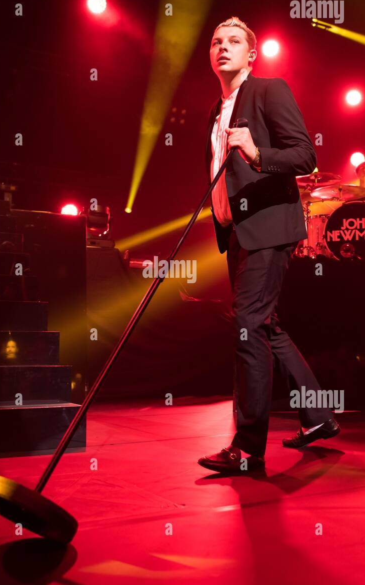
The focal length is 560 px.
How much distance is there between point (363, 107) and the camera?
320 inches

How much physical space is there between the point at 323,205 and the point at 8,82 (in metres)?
4.89

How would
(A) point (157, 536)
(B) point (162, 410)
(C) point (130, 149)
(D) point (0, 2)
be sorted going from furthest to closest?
(C) point (130, 149) > (D) point (0, 2) > (B) point (162, 410) > (A) point (157, 536)

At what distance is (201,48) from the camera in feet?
24.0

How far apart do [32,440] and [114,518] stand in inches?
39.4

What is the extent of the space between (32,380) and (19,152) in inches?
268

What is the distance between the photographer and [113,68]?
7.57 m

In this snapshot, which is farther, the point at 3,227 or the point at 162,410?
the point at 162,410

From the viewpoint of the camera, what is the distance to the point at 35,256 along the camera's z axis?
323 cm

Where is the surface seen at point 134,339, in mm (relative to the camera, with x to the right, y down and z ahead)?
(-432, 425, 4975)

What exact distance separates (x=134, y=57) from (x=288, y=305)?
5.02 meters

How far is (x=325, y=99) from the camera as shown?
8101mm

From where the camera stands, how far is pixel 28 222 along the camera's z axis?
10.6ft

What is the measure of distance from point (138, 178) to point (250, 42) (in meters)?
7.12

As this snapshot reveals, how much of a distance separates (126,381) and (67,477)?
295 cm

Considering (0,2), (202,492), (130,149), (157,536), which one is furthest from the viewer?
(130,149)

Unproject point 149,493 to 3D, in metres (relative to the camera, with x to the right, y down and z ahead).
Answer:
(-0.10, 0.60, 1.66)

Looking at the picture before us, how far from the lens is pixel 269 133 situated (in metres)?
2.12

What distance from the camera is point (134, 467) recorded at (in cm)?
201

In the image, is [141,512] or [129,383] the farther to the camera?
[129,383]

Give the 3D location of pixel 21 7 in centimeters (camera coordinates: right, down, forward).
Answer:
(-193, -343, 665)

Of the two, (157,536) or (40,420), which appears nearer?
(157,536)

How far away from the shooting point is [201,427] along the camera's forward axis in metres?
3.05
